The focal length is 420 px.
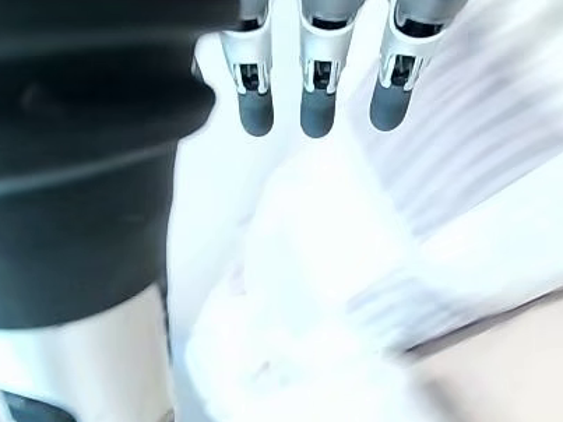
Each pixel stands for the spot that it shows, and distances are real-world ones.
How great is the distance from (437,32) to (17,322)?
12.6 centimetres

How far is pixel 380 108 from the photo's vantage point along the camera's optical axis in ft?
0.574

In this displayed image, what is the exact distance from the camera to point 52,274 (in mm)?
64

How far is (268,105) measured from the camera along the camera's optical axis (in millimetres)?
183

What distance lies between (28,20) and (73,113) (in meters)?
0.011

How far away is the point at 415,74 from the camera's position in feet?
0.488

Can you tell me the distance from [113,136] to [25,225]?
0.018 m

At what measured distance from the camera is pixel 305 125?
0.678ft

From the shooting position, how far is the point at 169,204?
0.074m

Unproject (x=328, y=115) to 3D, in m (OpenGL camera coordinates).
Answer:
(0.022, 0.044, -0.197)

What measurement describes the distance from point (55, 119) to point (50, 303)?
31mm

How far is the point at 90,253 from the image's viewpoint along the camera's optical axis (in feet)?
0.213

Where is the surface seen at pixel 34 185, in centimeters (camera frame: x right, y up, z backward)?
(-3.2, 0.3, -5.6)

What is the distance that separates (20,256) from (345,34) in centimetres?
12.1

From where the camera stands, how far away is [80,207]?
6.1 centimetres

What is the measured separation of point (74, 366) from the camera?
74 mm

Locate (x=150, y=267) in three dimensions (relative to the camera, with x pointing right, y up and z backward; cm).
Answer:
(-2.3, -1.0, -7.5)
